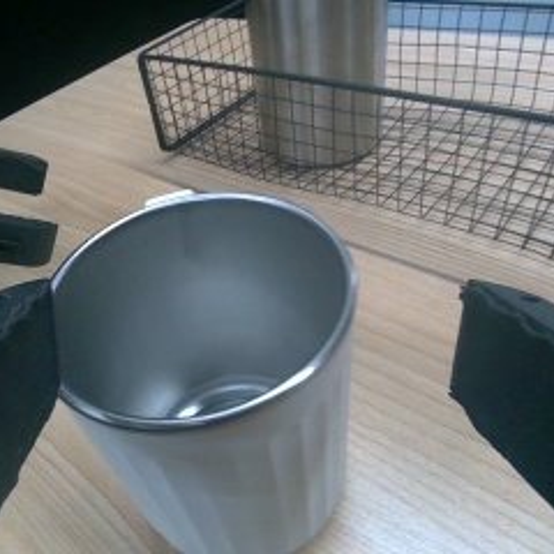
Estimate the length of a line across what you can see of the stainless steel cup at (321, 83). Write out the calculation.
Real size ≈ 8.2 cm
Endpoints: (255, 83), (382, 83)
Apparent size = 382 − 255 = 127 px
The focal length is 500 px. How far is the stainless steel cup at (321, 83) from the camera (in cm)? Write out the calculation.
Distance from the camera = focal length × real size ÷ apparent size = 500 × 8.2 ÷ 127 = 32.3 cm
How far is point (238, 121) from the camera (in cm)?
42.6
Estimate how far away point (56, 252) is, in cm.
33.4
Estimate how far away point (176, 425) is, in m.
0.106
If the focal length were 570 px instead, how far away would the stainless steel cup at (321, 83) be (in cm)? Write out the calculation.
Distance from the camera = focal length × real size ÷ apparent size = 570 × 8.2 ÷ 127 = 36.8 cm
